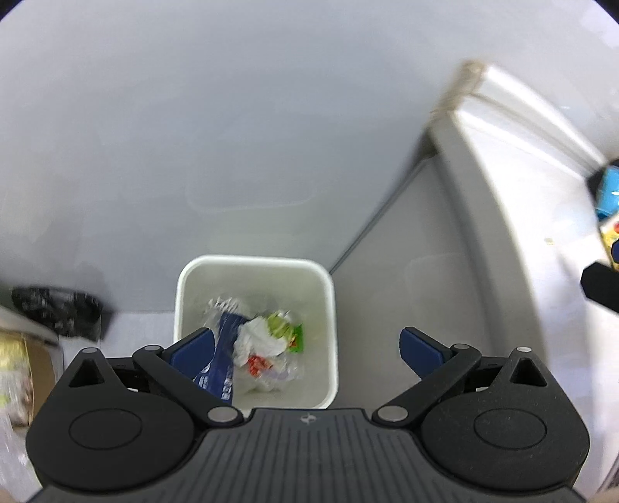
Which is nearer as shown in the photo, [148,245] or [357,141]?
[357,141]

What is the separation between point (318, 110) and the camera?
0.226m

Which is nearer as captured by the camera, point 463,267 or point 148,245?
point 463,267

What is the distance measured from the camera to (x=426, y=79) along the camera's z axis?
0.197 m

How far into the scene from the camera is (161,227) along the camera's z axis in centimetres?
35.9

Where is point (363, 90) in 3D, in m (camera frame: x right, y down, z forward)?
(0.045, -0.140, 0.209)

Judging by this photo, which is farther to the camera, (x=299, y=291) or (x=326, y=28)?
(x=299, y=291)

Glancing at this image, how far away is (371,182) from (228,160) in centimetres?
16.7

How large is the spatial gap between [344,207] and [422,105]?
0.179 metres

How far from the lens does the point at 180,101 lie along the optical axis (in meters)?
0.191

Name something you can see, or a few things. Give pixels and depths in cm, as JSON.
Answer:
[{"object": "white bin", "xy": [255, 267], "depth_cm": 40.9}, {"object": "wrappers", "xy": [267, 344], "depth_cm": 44.7}]

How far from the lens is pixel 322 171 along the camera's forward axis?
30.4 centimetres

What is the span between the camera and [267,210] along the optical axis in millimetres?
362

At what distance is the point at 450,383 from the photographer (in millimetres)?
69

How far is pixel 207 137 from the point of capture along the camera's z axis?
9.20 inches

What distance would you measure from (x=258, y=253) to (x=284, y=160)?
0.716 ft

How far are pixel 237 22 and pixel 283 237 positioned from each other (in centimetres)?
31.9

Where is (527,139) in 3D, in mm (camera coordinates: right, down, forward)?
(259, -139, 244)
